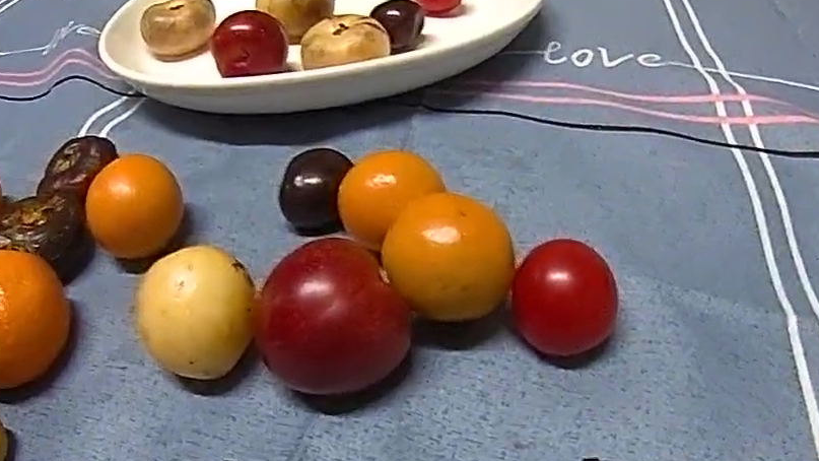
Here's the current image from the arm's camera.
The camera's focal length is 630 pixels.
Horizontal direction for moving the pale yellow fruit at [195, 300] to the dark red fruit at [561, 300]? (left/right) right
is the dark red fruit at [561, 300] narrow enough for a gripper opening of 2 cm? No.
